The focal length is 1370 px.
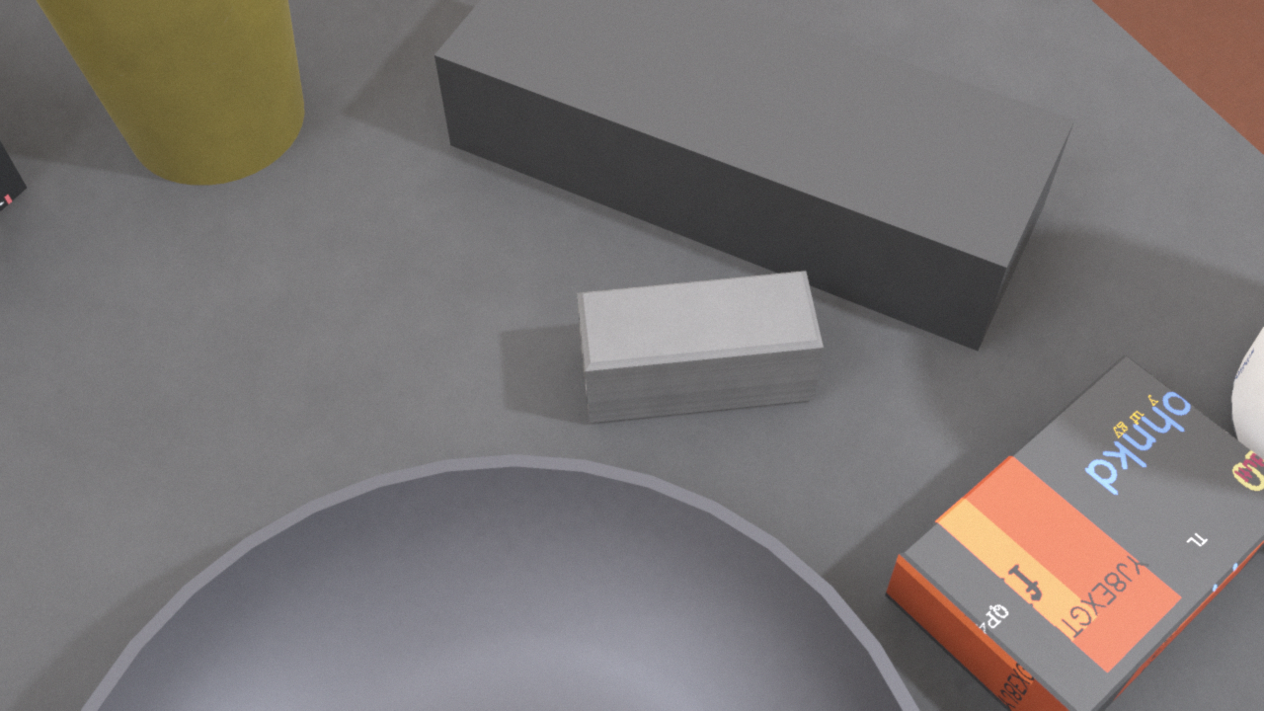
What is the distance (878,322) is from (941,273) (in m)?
0.03

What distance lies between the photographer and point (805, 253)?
356mm

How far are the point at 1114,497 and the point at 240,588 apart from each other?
0.19 m

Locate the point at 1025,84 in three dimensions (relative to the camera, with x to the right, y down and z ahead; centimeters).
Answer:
(11.7, -8.0, 40.6)

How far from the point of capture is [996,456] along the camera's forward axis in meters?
0.34

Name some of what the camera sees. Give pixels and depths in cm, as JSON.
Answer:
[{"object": "block", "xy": [763, 145], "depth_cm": 34.7}]

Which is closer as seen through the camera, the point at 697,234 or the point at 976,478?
the point at 976,478

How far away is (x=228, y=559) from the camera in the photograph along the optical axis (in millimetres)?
286

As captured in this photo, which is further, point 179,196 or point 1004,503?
point 179,196

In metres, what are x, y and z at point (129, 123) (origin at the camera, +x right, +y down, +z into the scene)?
(-0.135, -0.062, 0.369)

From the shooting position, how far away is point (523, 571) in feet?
1.00

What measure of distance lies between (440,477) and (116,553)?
8.7 cm

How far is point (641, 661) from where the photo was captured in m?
0.30

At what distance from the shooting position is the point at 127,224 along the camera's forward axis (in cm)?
38.1

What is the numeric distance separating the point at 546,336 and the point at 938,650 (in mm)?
126

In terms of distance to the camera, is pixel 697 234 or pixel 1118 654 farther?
pixel 697 234

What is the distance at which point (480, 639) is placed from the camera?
0.30 m

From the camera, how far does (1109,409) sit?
12.42 inches
